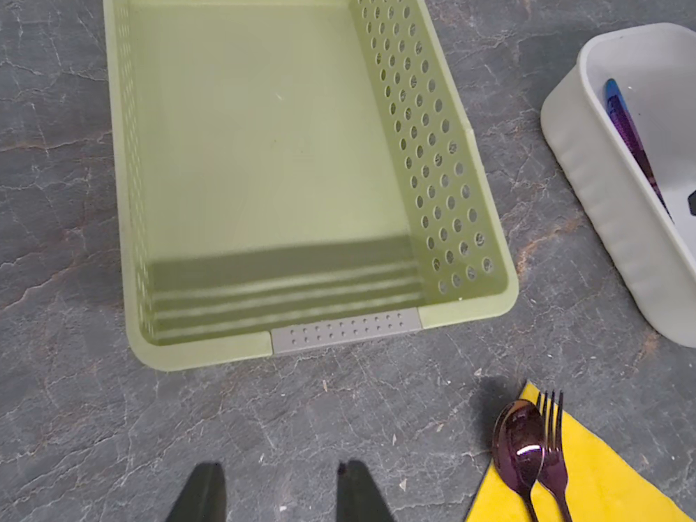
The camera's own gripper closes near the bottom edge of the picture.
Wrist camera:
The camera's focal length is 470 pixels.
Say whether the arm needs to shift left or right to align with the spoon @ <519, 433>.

right

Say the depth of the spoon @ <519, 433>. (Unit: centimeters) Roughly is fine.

30 centimeters

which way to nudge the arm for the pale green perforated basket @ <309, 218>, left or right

right

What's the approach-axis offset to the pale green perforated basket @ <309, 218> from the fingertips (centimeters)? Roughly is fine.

24 centimeters

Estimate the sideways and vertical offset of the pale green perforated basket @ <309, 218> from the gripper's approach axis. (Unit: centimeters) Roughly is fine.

right by 3 centimeters, down by 6 centimeters

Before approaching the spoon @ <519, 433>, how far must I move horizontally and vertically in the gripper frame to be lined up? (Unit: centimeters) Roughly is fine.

right by 15 centimeters, down by 16 centimeters

